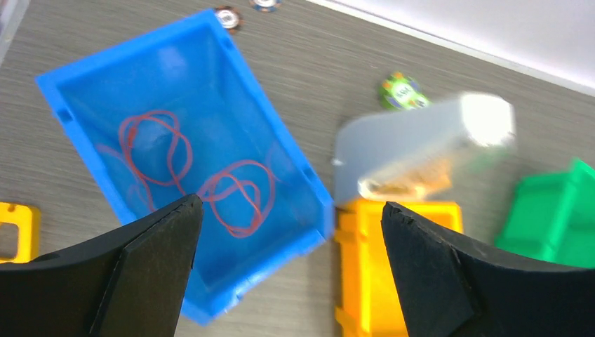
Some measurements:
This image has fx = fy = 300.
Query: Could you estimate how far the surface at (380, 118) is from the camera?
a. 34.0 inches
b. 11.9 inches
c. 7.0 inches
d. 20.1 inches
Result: b.
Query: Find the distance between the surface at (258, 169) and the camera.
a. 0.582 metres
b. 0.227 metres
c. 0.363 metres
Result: c.
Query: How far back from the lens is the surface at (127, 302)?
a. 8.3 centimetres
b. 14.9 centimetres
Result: a.
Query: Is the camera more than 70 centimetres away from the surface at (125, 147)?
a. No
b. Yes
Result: a.
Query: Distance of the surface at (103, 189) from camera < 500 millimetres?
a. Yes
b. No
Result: a.
